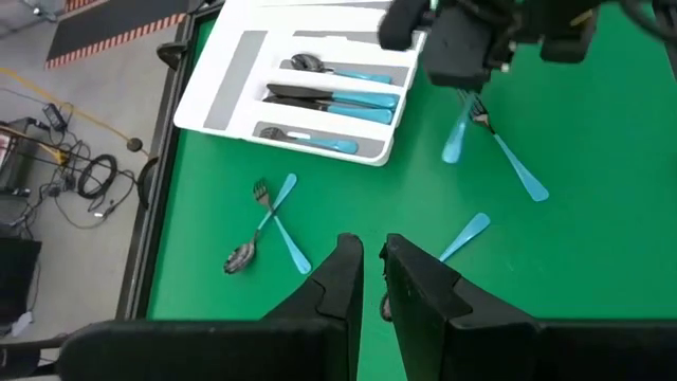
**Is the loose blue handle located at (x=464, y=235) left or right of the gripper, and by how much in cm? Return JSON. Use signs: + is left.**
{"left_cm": -13.1}

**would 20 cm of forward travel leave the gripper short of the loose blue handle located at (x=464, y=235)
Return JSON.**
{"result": true}

